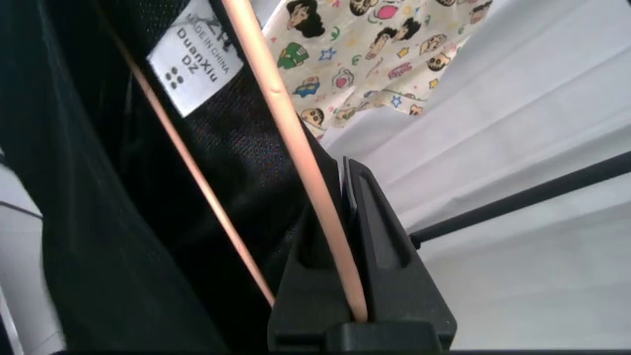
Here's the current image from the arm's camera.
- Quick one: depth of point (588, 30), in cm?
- I'd estimate 77.9 cm.
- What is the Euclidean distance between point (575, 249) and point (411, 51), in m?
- Approximately 0.765 m.
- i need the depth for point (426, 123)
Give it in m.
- Roughly 1.173 m.
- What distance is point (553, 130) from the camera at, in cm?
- Its depth is about 87.2 cm.
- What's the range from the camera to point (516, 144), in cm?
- 94.7 cm, roughly.
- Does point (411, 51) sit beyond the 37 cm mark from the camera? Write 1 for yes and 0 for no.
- 1
